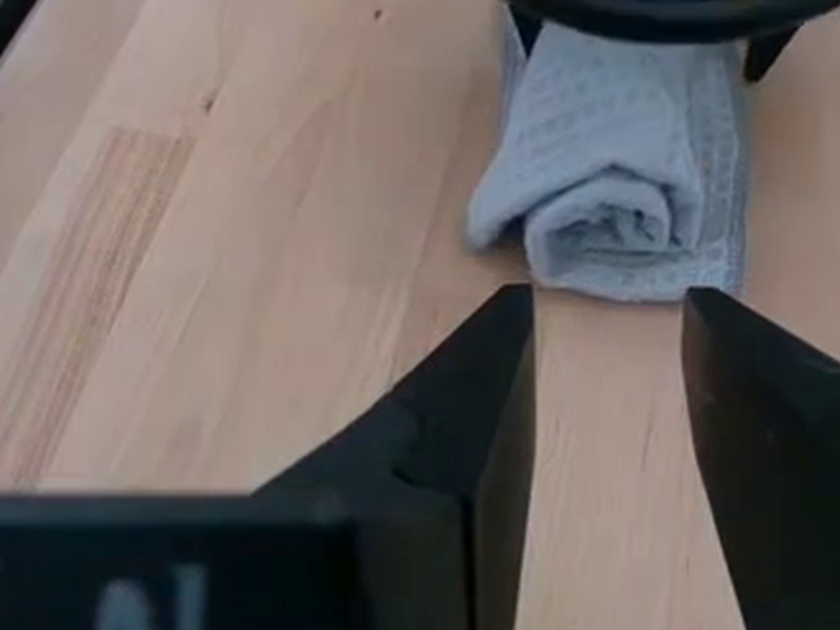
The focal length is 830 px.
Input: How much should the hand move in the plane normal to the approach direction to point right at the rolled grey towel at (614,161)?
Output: Go 1.4 centimeters right and 2.4 centimeters down.
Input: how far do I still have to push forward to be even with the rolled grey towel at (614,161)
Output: 15.1 centimeters more.
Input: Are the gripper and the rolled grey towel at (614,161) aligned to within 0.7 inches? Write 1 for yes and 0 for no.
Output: 0
